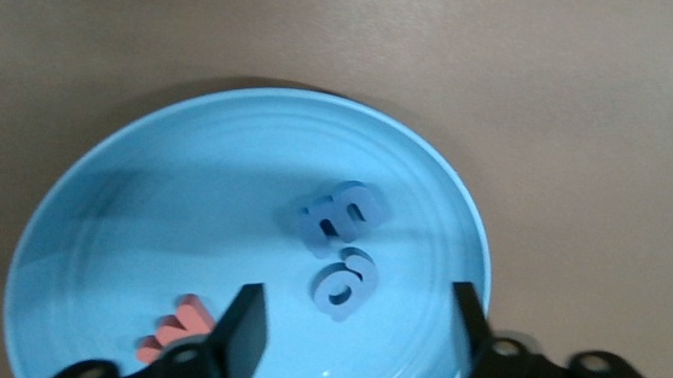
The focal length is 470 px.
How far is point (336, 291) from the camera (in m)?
0.225
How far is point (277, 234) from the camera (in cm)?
21.4
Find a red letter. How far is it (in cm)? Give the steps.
Position in the image: (173, 329)
Opposite edges: (148, 362), (204, 307)
Span in the image = √((204 − 148)² + (362 − 307)²) = 78 px
Physical span ≈ 3.5 cm
Distance = focal length × physical span ÷ span in the image = 470 × 3.5 ÷ 78 = 21.1 cm
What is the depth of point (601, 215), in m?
0.257
